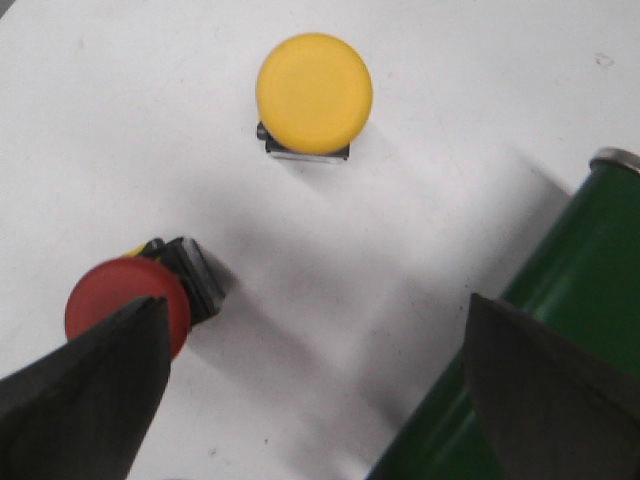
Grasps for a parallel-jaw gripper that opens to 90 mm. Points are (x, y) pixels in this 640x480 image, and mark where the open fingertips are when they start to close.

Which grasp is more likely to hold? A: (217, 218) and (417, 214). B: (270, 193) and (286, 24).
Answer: B

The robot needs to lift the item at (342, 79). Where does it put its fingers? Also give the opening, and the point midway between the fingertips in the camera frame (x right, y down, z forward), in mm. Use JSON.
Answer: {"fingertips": [[232, 100], [390, 123]], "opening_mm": 62, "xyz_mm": [-3, -41, 190]}

